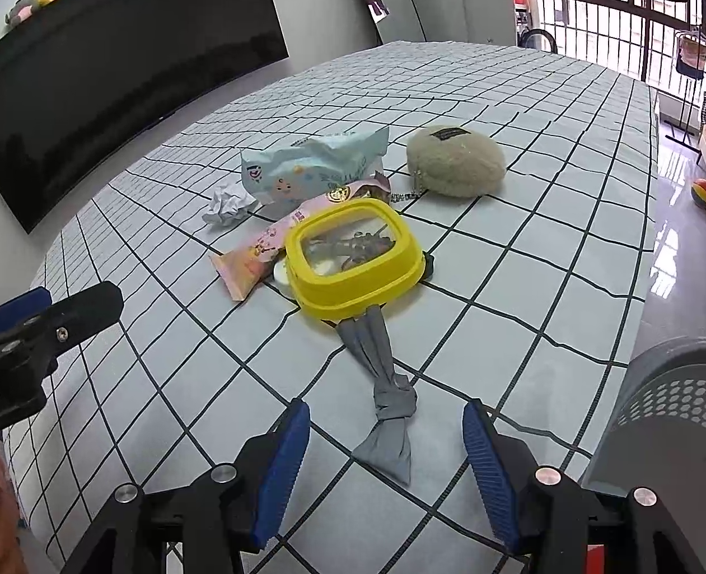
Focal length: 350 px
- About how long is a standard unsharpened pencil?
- A standard unsharpened pencil is about 19 centimetres long.
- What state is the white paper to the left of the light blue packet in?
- Crumpled up
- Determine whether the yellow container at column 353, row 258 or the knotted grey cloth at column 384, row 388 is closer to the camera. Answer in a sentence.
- Measured from the camera, the closer of the yellow container at column 353, row 258 and the knotted grey cloth at column 384, row 388 is the knotted grey cloth.
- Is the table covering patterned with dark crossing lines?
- Yes, dark lines cross all over the pale table covering.
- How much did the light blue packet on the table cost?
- The photo doesn't show a price, so I can't tell how much it cost.
